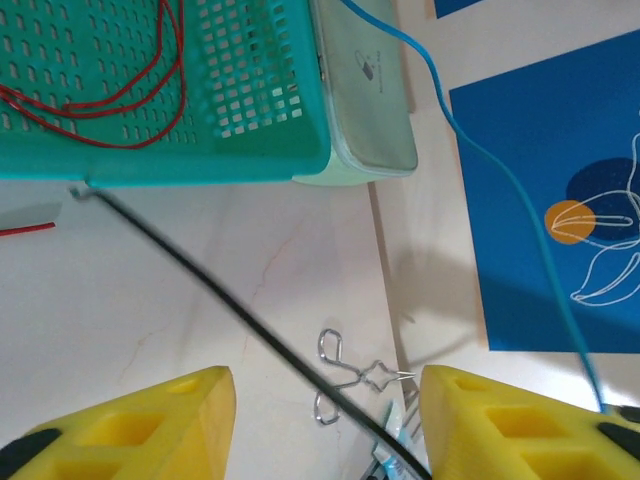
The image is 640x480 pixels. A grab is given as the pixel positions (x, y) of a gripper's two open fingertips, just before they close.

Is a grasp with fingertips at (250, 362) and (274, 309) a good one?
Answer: No

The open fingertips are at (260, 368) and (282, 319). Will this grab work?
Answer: No

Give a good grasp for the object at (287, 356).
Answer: [[275, 369], [290, 340]]

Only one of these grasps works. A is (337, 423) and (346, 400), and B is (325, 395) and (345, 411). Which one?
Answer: A

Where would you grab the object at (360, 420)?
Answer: [[331, 419], [340, 388]]

